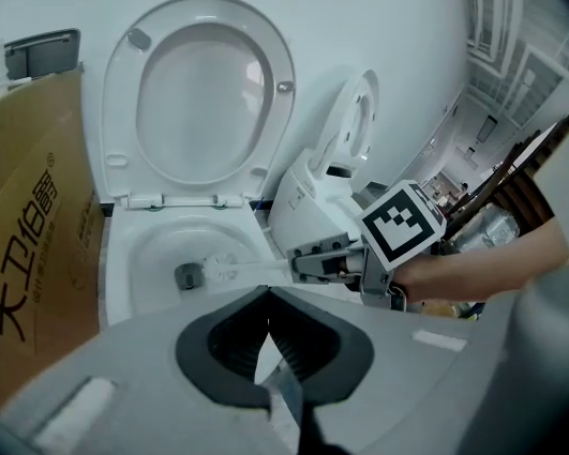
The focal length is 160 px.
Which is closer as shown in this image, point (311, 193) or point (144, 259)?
point (144, 259)

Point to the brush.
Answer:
[222,269]

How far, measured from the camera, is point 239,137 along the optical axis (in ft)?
0.969

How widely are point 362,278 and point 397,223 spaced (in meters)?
0.069

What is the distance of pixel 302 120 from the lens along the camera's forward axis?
26.30 inches

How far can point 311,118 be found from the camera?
2.227ft

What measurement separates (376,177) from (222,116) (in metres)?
1.921

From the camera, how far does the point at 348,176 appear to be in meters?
0.889

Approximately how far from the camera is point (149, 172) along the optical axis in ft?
0.759

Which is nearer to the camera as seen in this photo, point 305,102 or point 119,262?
point 119,262

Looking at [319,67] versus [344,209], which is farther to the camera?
[344,209]

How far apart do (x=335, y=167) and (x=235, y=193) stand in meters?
0.575

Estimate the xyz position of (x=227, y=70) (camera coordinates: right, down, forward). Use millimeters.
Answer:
(-89, -262, 186)

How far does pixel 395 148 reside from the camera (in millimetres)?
1399

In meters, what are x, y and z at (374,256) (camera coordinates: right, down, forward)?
(0.094, 0.031, 0.160)

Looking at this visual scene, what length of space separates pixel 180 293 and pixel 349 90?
3.060 ft

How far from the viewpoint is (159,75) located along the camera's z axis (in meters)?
0.136

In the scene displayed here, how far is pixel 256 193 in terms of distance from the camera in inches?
16.57
